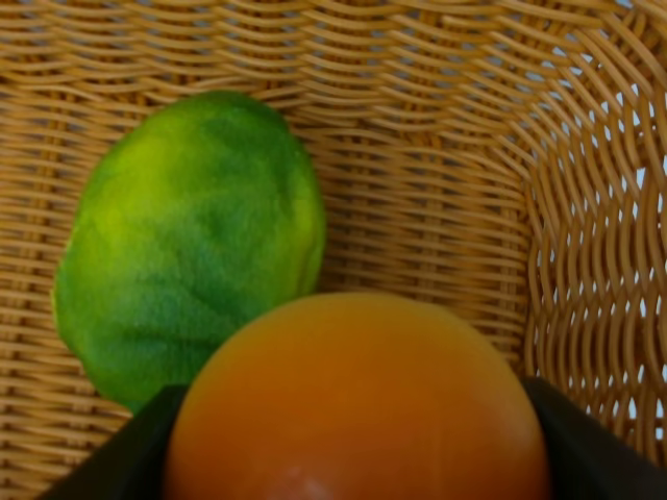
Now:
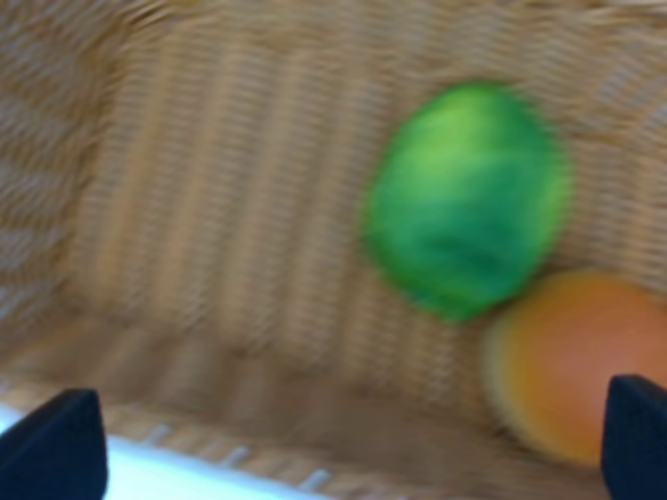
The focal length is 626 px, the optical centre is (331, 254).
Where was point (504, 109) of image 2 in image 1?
[215, 131]
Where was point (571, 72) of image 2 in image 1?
[345, 66]
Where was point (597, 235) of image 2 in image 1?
[420, 256]
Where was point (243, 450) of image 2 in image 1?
out of view
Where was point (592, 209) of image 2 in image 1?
[410, 225]
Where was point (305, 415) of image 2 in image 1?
out of view
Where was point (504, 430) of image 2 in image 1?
out of view
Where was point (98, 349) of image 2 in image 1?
out of view
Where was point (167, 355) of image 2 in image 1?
out of view
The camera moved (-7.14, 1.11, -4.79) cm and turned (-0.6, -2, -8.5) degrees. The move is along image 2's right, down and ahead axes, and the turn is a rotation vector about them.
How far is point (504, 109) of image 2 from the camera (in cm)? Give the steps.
Match in image 1: (215, 131)
Lens distortion: small
Corrected for the turn = (215, 131) rotated by (0.6, 2, 8.5) degrees = (257, 111)
Disparity in x = 257 - 504 = -247 px
Pixels from centre = 257 - 331 = -74 px
Depth = (focal length × move right - pixels from centre × move ahead) / disparity = (626 × (-7.14) - (-74) × (-4.79)) / (-247) = (-4469.64 - 354.46) / (-247) = -4824.1 / (-247) = 19.5 cm
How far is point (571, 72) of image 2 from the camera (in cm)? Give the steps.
Match in image 1: (345, 66)
Lens distortion: small
Corrected for the turn = (345, 66) rotated by (0.6, 2, 8.5) degrees = (395, 64)
Disparity in x = 395 - 571 = -176 px
Pixels from centre = 395 - 331 = 64 px
Depth = (focal length × move right - pixels from centre × move ahead) / disparity = (626 × (-7.14) - 64 × (-4.79)) / (-176) = (-4469.64 - (-306.56)) / (-176) = -4163.08 / (-176) = 23.7 cm
